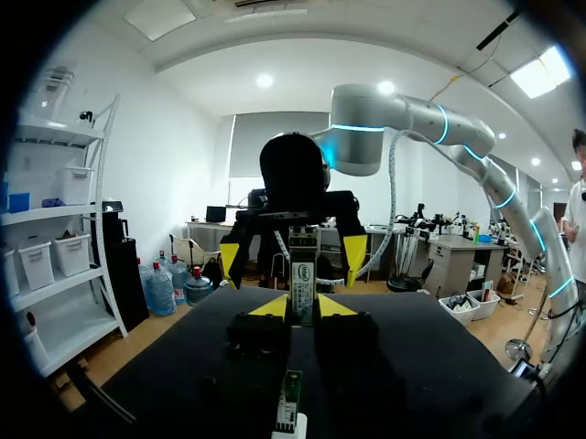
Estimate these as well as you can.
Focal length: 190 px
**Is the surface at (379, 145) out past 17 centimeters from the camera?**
yes

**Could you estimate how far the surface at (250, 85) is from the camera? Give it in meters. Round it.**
Somewhere near 1.95 meters.

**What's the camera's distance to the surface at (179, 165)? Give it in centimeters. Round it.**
Approximately 210 centimeters.

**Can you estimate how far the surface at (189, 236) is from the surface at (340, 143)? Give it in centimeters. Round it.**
About 278 centimeters, straight-line.

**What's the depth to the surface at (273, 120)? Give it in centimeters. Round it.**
That's 281 centimeters.

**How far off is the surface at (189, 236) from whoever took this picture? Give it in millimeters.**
It's 2481 millimeters away.

